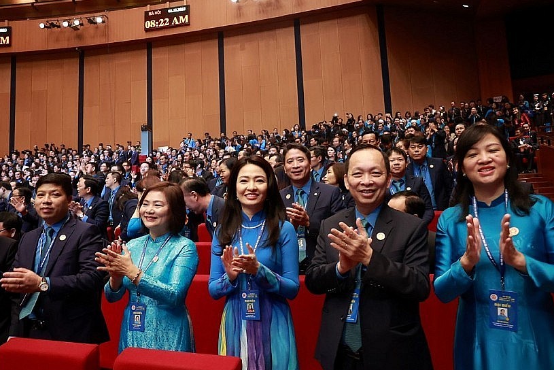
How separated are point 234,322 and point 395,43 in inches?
482

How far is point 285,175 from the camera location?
122 inches

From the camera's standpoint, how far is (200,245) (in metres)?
2.69

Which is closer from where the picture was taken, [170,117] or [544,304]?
[544,304]

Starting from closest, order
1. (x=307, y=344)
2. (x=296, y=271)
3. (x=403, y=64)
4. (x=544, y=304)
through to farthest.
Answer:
1. (x=544, y=304)
2. (x=296, y=271)
3. (x=307, y=344)
4. (x=403, y=64)

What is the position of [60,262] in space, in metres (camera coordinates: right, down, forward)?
(-0.93, 0.33, 1.64)

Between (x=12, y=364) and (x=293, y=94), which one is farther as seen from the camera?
(x=293, y=94)

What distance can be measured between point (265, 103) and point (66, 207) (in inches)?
453

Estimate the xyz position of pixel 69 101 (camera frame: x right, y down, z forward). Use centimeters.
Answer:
(-758, -307, 1409)

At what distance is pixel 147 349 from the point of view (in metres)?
1.09

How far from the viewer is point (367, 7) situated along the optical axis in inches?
467

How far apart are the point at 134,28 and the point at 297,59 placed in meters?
5.77

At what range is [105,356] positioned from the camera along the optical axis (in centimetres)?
208

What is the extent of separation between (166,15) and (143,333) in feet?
44.2

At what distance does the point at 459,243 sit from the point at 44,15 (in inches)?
748

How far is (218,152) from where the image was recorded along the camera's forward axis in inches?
377

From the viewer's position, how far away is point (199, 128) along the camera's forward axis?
43.7 feet

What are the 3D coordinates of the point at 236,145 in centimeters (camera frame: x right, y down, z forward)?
(-107, -106, 1036)

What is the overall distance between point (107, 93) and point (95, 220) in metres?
11.5

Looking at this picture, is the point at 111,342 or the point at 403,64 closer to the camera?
the point at 111,342

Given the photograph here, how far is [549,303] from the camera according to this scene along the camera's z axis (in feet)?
3.61

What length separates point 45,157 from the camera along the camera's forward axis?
11.5m

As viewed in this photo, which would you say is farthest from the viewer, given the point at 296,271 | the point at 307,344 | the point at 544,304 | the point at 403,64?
the point at 403,64
